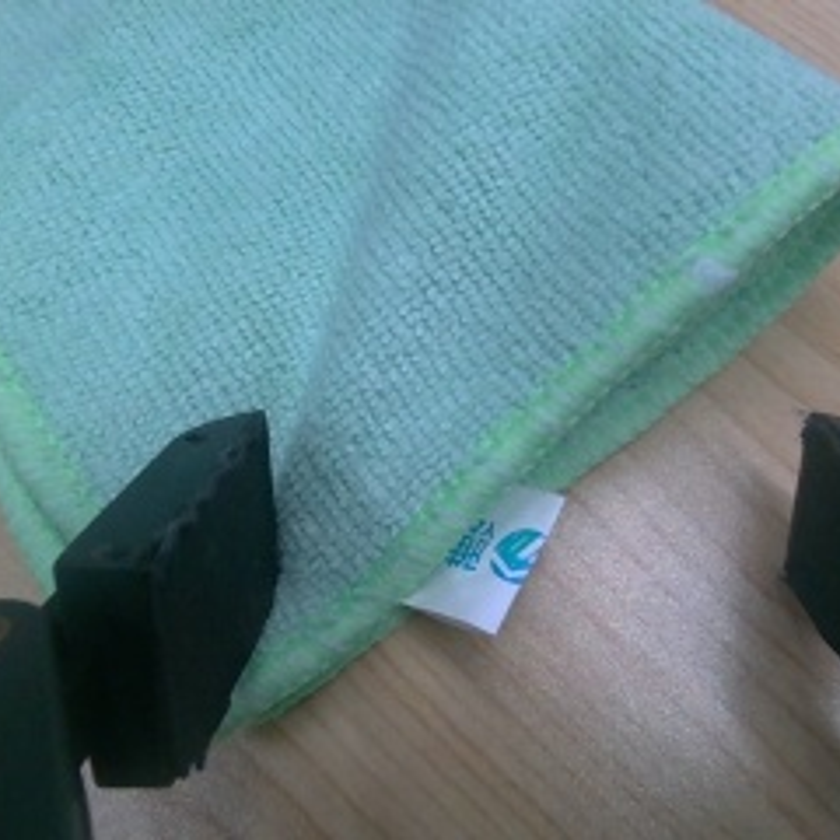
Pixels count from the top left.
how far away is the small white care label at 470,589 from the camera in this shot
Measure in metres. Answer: 0.093 m
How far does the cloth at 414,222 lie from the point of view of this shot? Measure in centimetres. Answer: 10.3 cm
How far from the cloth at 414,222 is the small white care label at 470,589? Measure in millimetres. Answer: 49 mm
